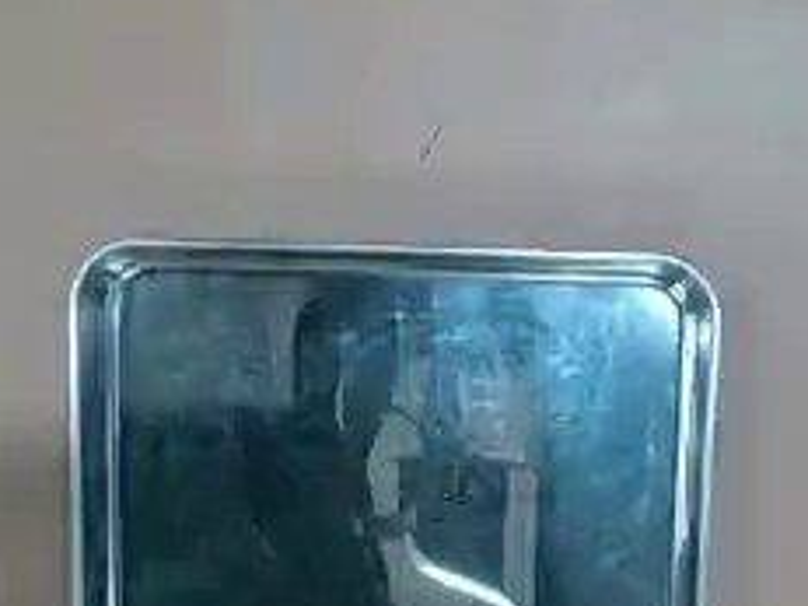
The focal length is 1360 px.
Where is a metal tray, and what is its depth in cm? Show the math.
Position in the image: (397, 485)
Endpoints: (71, 480), (708, 496)
Apparent size = sqrt((708 - 71)**2 + (496 - 480)**2) = 637 px
Physical size ~ 27.0 cm
Distance = focal length * physical size / apparent size = 1360 * 27.0 / 637 = 57.6 cm
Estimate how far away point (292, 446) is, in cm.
57.2
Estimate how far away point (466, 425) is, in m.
0.57
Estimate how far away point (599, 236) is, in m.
0.57
